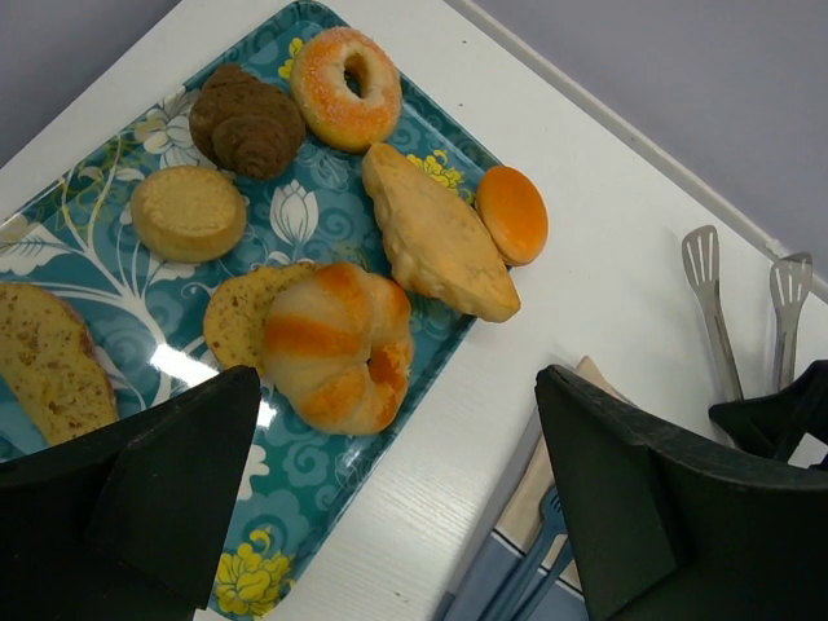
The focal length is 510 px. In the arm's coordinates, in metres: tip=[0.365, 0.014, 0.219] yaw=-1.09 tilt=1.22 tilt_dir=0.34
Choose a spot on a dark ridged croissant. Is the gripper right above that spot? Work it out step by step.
Dark ridged croissant: at (246, 122)
Spot straight below the gripper: (309, 425)
Offset right in the picture ≈ -0.053 m
Offset up in the picture ≈ 0.173 m
Picture right, in the arm's axes = (cos(yaw), sin(yaw)) = (cos(-1.09), sin(-1.09)) = (0.462, -0.887)
Picture up, in the arm's axes = (-sin(yaw), cos(yaw)) = (0.887, 0.462)
Move = offset right · picture right + offset up · picture up = -0.053 · (0.462, -0.887) + 0.173 · (0.887, 0.462) = (0.129, 0.127) m
New position = tip + move = (0.365, 0.014) + (0.129, 0.127) = (0.494, 0.141) m
Distance to move = √(0.129² + 0.127²) = 0.181 m
Lined up (within 0.02 m)? 0.181 ≥ 0.02, so no
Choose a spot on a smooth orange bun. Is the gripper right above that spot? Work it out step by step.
Smooth orange bun: at (510, 206)
Spot straight below the gripper: (309, 425)
Offset right in the picture ≈ 0.137 m
Offset up in the picture ≈ 0.161 m
Picture right, in the arm's axes = (cos(yaw), sin(yaw)) = (cos(-1.09), sin(-1.09)) = (0.462, -0.887)
Picture up, in the arm's axes = (-sin(yaw), cos(yaw)) = (0.887, 0.462)
Move = offset right · picture right + offset up · picture up = 0.137 · (0.462, -0.887) + 0.161 · (0.887, 0.462) = (0.206, -0.047) m
New position = tip + move = (0.365, 0.014) + (0.206, -0.047) = (0.571, -0.033) m
Distance to move = √(0.206² + (-0.047)²) = 0.211 m
Lined up (within 0.02 m)? 0.211 ≥ 0.02, so no
